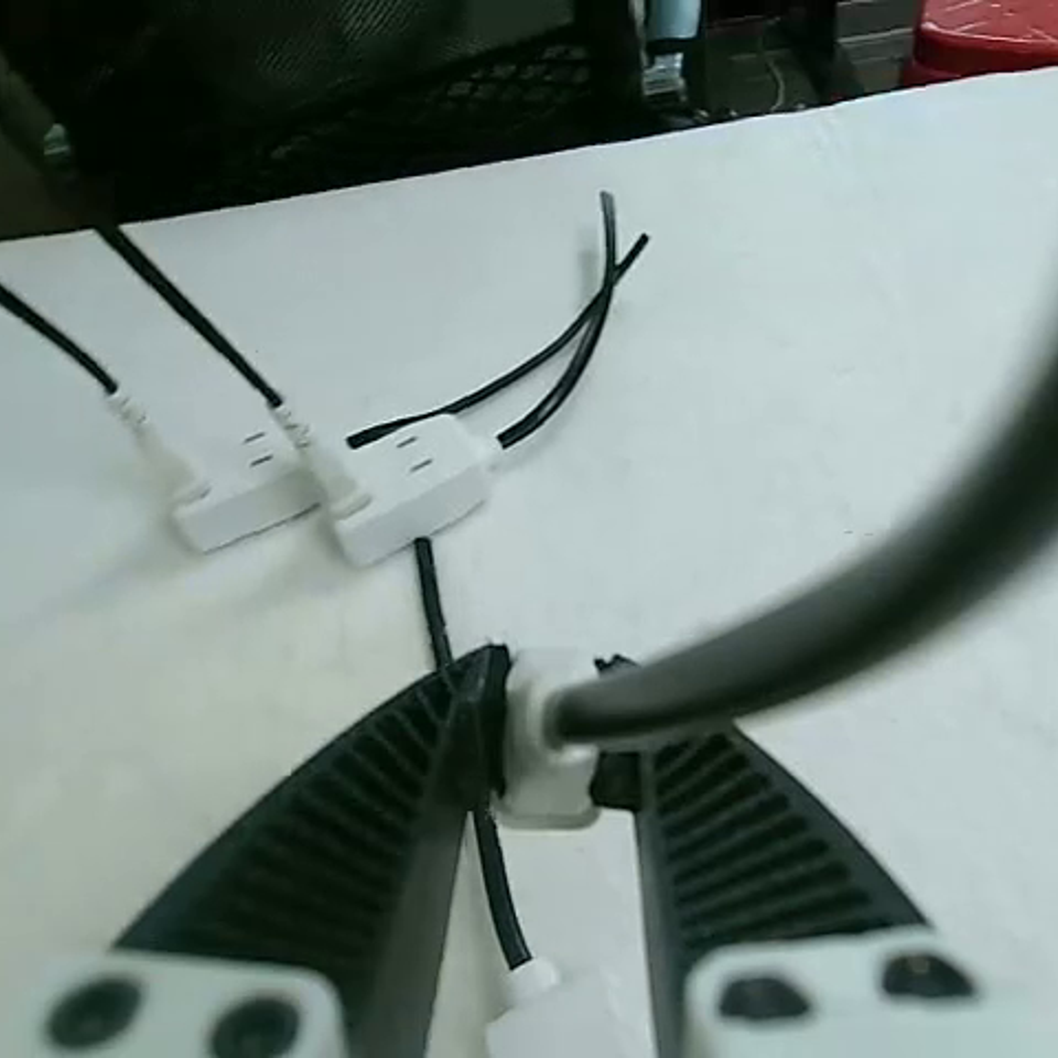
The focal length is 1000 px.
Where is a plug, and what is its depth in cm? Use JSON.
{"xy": [424, 474], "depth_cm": 29.0}
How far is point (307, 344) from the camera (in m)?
0.361
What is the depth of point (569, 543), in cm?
28.3
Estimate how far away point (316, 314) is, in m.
0.371
